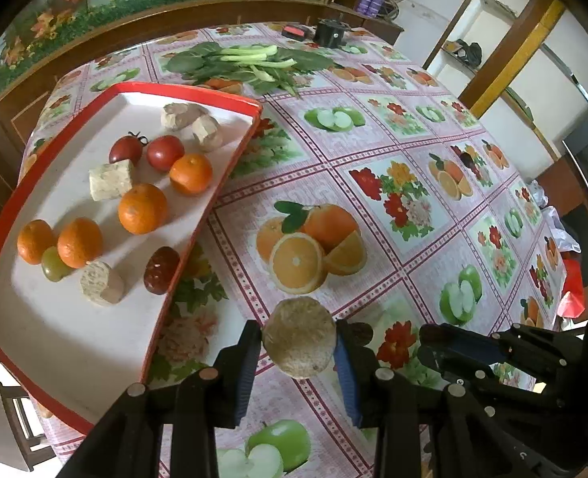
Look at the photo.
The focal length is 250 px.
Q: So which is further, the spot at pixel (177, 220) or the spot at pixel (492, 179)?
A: The spot at pixel (492, 179)
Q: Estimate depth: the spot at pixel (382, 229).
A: 21 cm
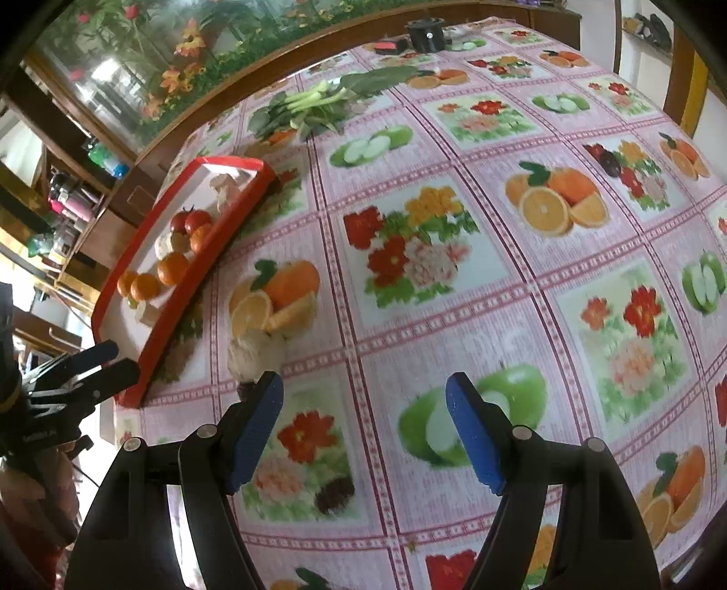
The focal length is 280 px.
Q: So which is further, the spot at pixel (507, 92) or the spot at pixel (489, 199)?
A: The spot at pixel (507, 92)
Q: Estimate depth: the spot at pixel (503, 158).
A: 19 cm
